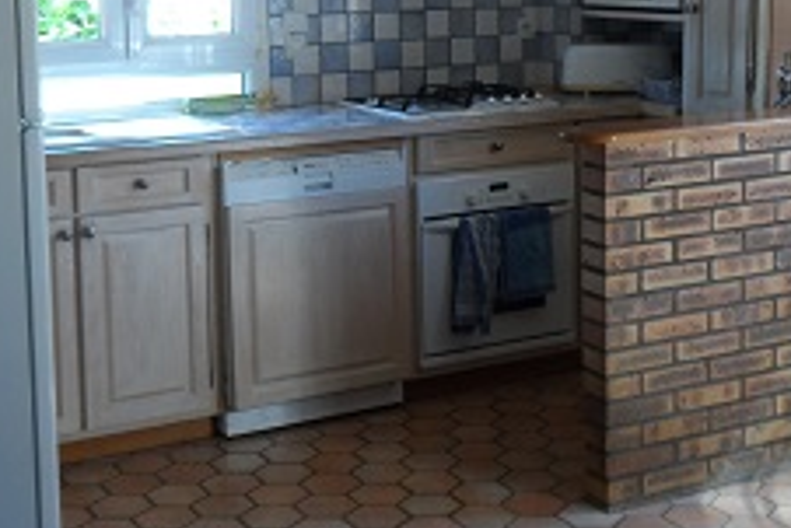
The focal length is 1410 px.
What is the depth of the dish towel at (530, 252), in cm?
465.8
